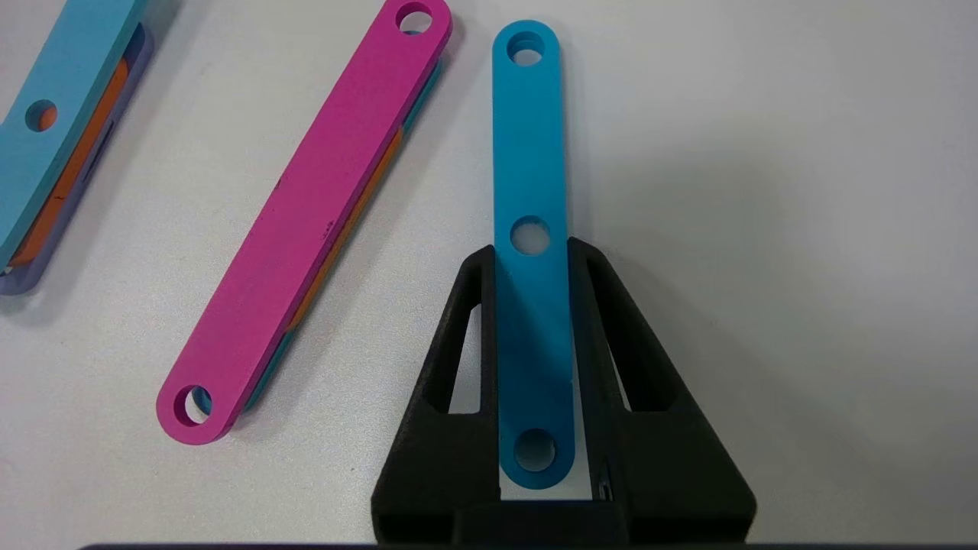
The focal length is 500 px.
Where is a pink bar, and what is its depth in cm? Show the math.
Pixel: (293, 234)
Endpoints: (269, 197), (337, 235)
Apparent span = √((337 - 269)² + (235 - 197)²) = 78 px
Real span ≈ 2.0 cm
Depth = focal length · real span / apparent span = 500 · 2.0 / 78 = 12.8 cm
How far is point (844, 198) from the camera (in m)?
0.125
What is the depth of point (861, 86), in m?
0.130
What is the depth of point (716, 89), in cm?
13.3
